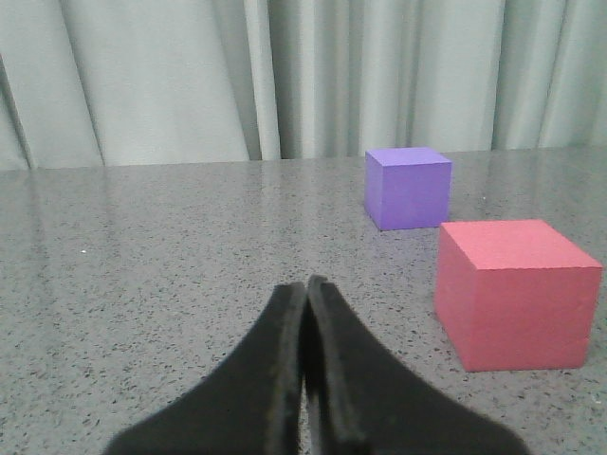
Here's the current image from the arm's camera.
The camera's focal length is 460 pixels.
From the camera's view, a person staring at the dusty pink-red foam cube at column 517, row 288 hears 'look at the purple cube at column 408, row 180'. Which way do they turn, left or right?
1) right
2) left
2
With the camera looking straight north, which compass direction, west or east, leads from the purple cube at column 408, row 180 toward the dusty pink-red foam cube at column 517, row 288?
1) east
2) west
1
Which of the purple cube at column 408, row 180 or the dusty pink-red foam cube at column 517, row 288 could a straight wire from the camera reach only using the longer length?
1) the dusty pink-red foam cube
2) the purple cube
2
